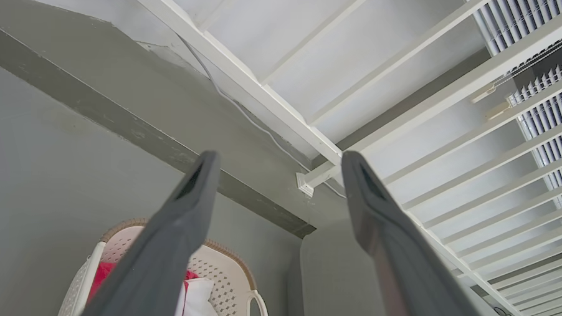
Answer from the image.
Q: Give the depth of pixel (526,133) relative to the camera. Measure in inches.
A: About 39.2in
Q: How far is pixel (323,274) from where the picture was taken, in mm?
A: About 679mm
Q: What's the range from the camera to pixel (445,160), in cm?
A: About 110.9cm
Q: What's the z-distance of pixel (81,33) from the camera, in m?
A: About 0.620m
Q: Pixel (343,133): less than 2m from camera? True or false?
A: True
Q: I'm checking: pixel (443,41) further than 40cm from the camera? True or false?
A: True
